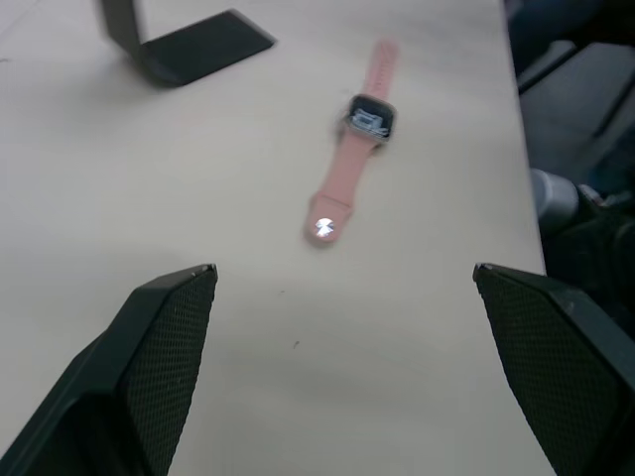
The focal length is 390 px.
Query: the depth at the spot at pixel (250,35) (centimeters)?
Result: about 33.0 cm
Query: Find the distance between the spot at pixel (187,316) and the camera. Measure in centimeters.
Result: about 8.3 cm
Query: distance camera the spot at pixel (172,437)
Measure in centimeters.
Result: about 7.2 cm
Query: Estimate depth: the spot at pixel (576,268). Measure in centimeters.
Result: about 39.0 cm
